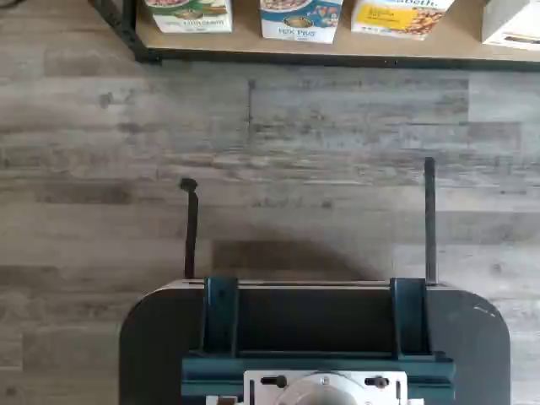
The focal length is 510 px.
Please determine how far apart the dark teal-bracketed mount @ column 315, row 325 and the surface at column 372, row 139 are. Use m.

0.454 m

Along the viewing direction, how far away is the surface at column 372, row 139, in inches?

38.9 in

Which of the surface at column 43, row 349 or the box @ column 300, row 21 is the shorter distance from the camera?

The box @ column 300, row 21

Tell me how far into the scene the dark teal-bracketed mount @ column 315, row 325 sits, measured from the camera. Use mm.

664 mm

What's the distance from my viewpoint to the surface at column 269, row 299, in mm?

666 mm

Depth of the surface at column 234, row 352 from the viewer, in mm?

617 mm

